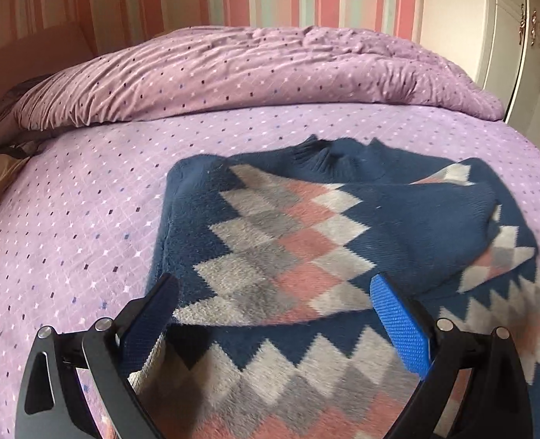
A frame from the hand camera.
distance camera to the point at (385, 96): 522 millimetres
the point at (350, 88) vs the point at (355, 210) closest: The point at (355, 210)
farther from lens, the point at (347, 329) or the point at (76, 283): The point at (76, 283)
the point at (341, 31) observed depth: 589 millimetres
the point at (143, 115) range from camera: 500 millimetres
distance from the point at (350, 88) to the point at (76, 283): 656 millimetres
